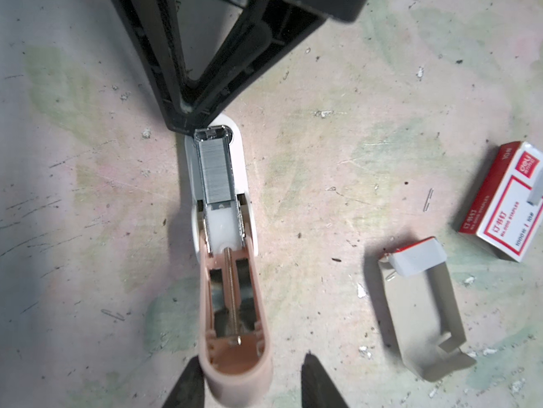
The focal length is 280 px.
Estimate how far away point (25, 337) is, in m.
0.141
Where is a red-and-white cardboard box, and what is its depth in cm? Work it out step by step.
Location: (525, 178)
Edge pixels: (492, 244), (539, 150)
Apparent span = √((539 - 492)² + (244 - 150)²) = 105 px
Actual span ≈ 5.2 cm
Depth = focal length · actual span / apparent span = 280 · 5.2 / 105 = 13.9 cm
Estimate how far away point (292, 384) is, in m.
0.155
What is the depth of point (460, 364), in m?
0.148
